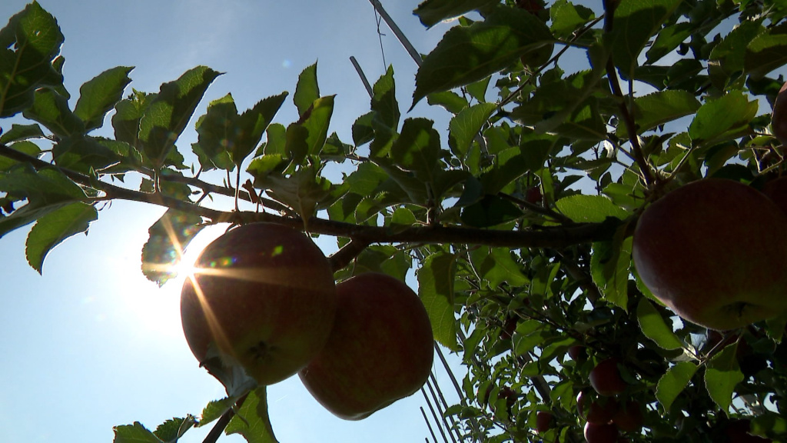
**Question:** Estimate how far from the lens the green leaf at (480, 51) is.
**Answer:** Approximately 13.1 inches.

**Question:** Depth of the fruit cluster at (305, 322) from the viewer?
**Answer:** Approximately 13.0 inches.

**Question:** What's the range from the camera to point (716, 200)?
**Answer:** Approximately 13.4 inches.

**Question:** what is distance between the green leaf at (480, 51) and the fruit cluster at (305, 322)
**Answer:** Approximately 6.3 inches.

